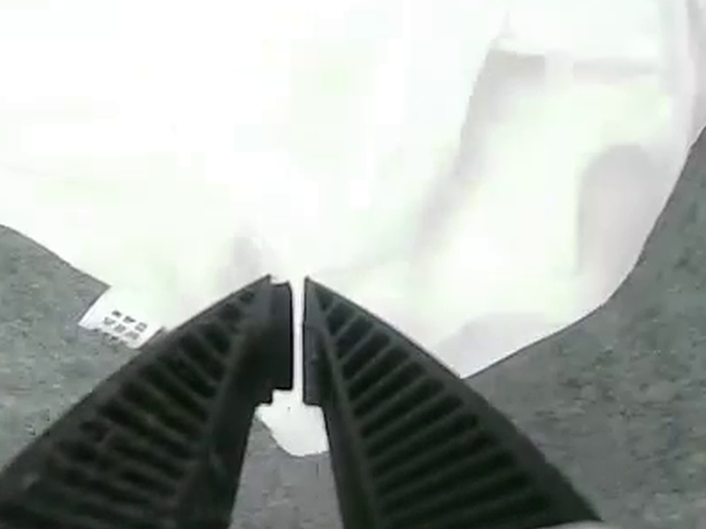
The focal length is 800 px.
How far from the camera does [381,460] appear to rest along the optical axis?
0.312 ft

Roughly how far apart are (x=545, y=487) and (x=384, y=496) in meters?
0.017

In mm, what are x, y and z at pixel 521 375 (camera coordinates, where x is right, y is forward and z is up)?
(47, 232, -31)

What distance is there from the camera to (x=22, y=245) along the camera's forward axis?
0.706 ft

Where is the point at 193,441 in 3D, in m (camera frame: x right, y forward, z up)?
(-0.019, 0.098, -0.021)

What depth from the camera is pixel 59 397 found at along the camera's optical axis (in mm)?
244

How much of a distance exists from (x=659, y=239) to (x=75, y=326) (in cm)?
16.0

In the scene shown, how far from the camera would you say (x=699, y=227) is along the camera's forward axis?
204 mm

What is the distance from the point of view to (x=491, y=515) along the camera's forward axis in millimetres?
87

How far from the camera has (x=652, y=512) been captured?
258 mm

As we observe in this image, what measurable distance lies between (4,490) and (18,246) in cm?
14.1

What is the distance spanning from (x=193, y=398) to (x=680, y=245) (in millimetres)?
148

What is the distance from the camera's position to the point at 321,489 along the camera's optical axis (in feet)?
0.852

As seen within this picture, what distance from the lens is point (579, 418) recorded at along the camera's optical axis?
239mm

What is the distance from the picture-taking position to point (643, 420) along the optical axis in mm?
238

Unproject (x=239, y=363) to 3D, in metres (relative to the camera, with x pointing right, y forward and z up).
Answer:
(-0.016, 0.112, -0.014)

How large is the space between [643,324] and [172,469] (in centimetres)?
16.2
